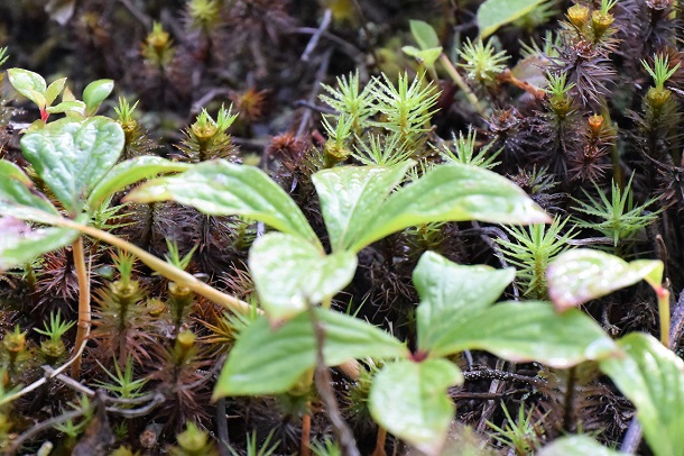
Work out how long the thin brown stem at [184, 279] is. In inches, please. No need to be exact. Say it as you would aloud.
four inches
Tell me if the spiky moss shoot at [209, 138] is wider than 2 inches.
nope
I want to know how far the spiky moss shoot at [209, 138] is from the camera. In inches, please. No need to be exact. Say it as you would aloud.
fourteen inches
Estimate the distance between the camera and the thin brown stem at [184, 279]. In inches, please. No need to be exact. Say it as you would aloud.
twelve inches
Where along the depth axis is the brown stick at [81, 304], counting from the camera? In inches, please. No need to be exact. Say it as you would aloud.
twelve inches
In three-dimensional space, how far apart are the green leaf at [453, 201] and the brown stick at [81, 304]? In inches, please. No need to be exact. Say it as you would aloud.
four inches
